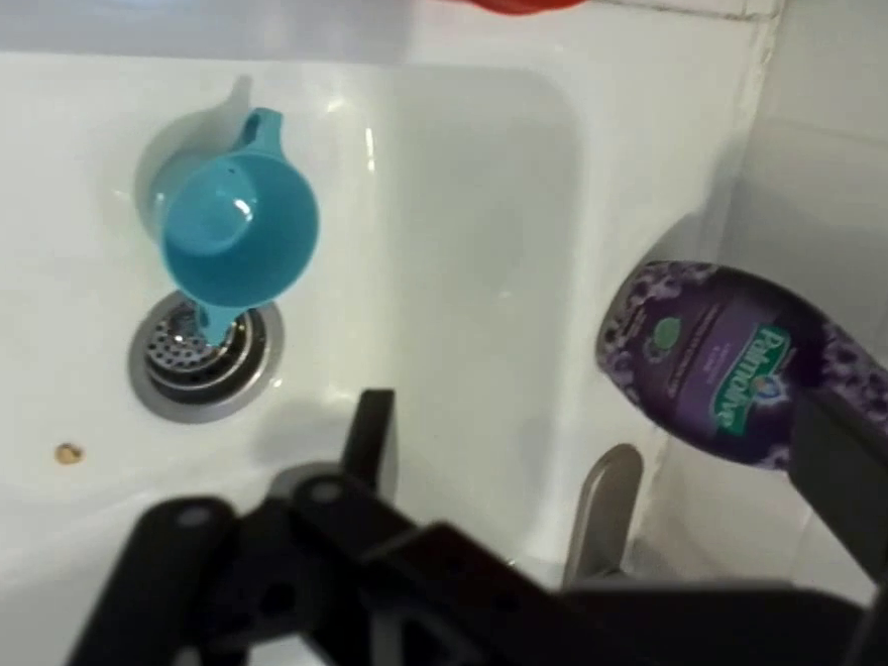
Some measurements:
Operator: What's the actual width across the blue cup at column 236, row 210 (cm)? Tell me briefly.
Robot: For the blue cup at column 236, row 210, the width is 9.7 centimetres.
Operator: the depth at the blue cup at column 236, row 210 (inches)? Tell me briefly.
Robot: The blue cup at column 236, row 210 is at a depth of 17.8 inches.
